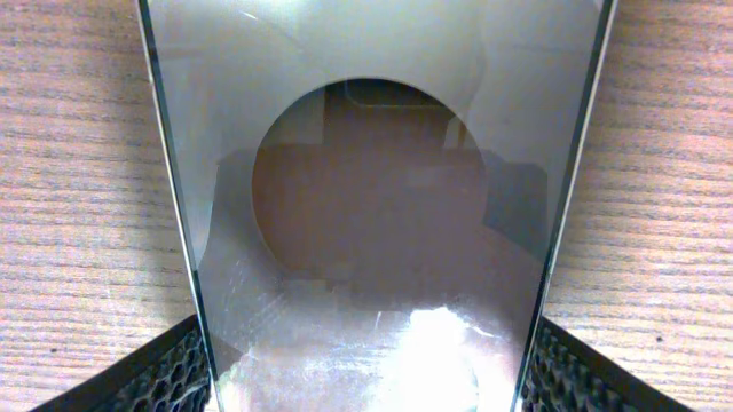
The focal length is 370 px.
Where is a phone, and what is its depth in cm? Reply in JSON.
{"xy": [372, 119], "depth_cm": 7.5}
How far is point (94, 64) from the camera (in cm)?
7.3
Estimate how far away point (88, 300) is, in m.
0.094
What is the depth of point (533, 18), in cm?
6.8
